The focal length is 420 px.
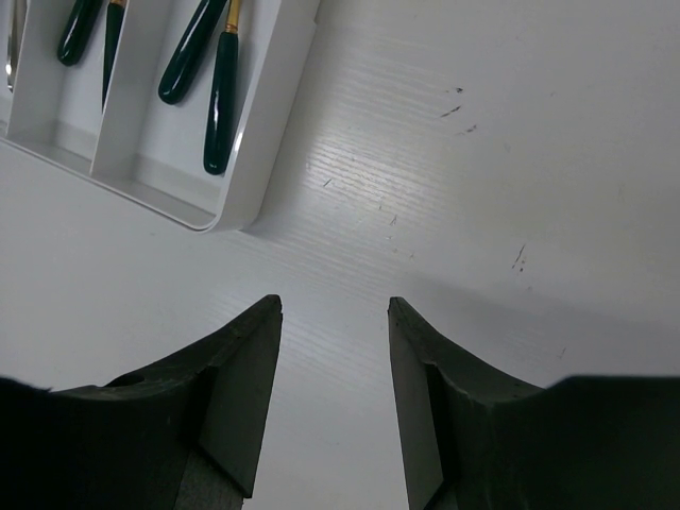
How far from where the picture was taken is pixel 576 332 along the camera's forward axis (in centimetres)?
21.6

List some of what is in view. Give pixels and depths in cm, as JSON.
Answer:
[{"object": "table", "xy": [478, 159], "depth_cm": 22.4}]

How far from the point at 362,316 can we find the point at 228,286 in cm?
9.7

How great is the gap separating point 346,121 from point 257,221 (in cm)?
8.6

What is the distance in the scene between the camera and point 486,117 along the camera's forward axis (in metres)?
0.22

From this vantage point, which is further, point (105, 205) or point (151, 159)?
point (105, 205)

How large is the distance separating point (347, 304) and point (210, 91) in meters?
0.16

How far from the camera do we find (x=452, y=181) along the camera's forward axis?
22.9cm

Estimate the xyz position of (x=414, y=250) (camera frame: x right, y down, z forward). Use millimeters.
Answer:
(37, -1, 240)

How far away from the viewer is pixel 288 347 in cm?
27.4

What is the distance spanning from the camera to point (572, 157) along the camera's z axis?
0.21 m

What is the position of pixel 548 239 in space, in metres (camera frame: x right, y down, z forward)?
(0.104, -0.006, 0.216)

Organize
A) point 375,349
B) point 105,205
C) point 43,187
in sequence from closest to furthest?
point 375,349
point 105,205
point 43,187

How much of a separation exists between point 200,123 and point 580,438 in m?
0.29

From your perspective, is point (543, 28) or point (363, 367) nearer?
point (543, 28)

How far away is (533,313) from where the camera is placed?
0.728ft

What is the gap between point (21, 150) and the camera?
28.2cm

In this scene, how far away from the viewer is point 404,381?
10.6cm
